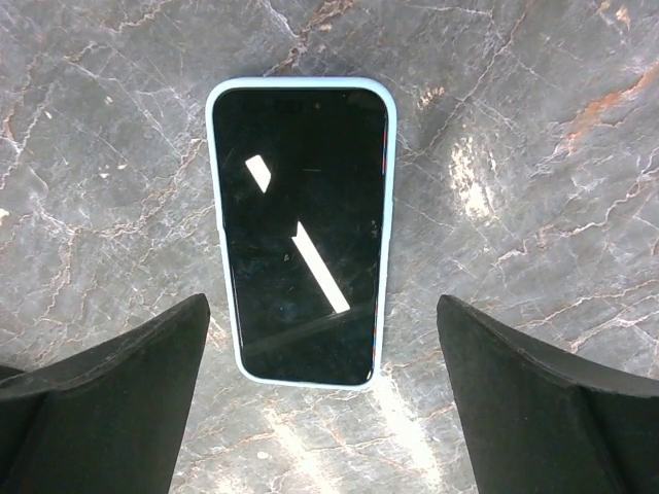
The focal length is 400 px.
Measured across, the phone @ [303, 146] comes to 7.5 centimetres.
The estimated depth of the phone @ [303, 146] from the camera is 16.0 centimetres.
